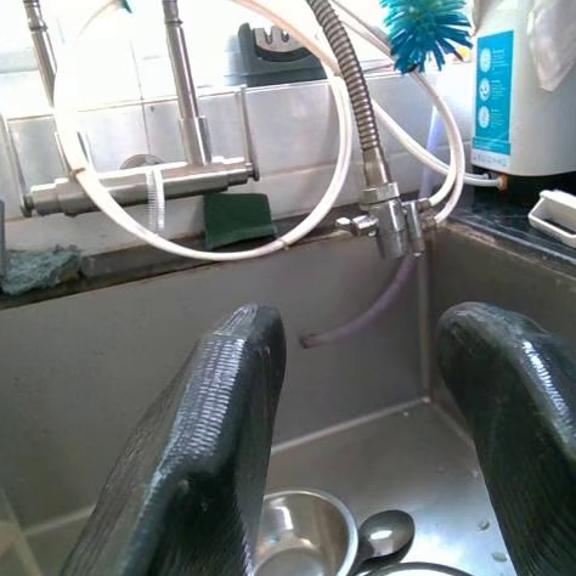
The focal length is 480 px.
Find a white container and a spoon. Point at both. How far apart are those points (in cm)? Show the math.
White container: pixel (532, 131), depth ≈ 40.6 cm
Spoon: pixel (387, 532), depth ≈ 39.8 cm
Offset across the image ≈ 35.9 cm
Depth offset = 40.6 − 39.8 = 0.8 cm
Straight-line distance = √(offset across the image² + depth offset²) = √(35.9² + 0.8²) = 35.9 cm
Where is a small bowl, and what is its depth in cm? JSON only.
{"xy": [306, 540], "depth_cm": 38.7}
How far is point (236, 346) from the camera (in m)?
0.073
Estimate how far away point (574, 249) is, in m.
0.331
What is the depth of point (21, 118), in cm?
36.8
